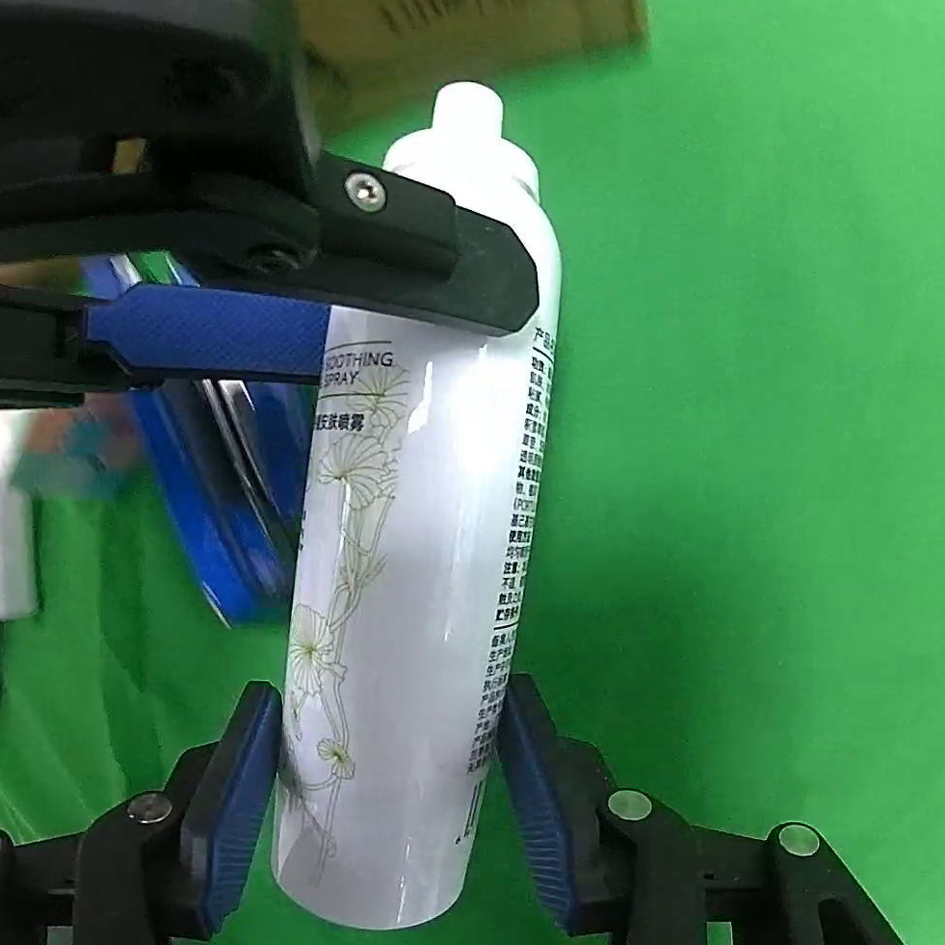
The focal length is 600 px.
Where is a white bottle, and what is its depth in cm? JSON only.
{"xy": [433, 418], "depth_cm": 8.8}
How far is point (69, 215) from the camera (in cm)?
4.9
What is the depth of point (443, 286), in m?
0.07
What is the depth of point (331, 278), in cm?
6.4
